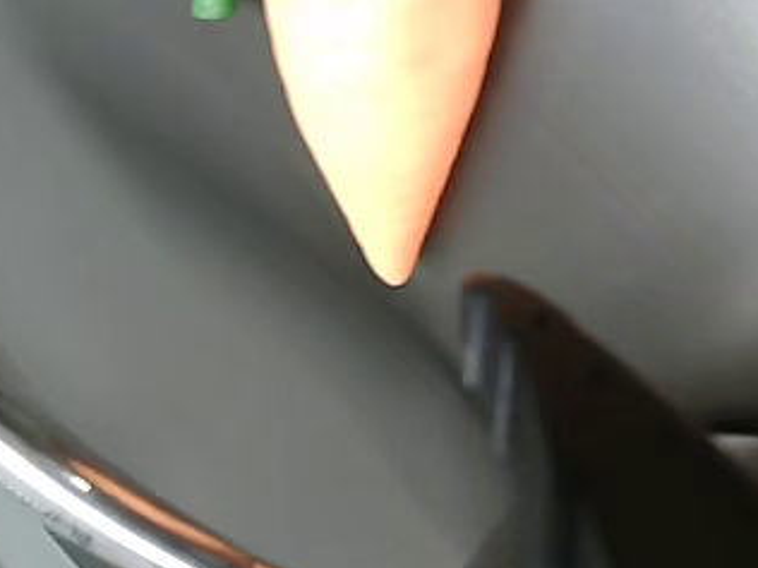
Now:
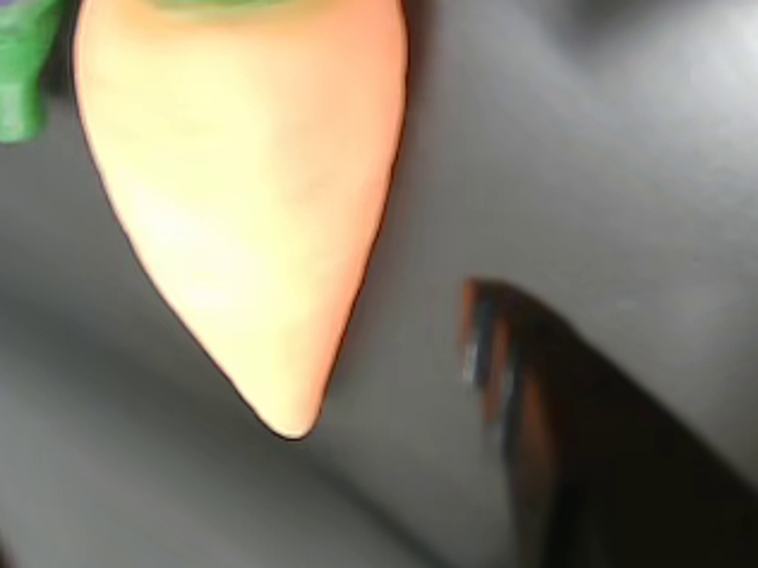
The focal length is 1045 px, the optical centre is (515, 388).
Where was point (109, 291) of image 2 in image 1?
[268, 156]
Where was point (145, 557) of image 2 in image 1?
[262, 406]
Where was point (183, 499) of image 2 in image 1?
[302, 349]
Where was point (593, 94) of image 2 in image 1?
[643, 22]
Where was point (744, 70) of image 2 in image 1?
[753, 10]
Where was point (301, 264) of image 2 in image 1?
[408, 119]
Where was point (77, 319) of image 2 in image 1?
[240, 179]
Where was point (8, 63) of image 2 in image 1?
out of view
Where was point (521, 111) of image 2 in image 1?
[590, 32]
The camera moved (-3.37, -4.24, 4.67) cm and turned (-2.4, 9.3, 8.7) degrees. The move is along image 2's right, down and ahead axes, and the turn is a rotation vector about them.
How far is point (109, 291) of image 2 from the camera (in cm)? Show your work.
Same point in image 1: (268, 156)
Lens distortion: too large to triangulate
Depth by eye: about 22.8 cm
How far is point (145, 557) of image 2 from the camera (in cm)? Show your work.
Same point in image 1: (262, 406)
Lens distortion: too large to triangulate
Depth by eye: about 29.9 cm
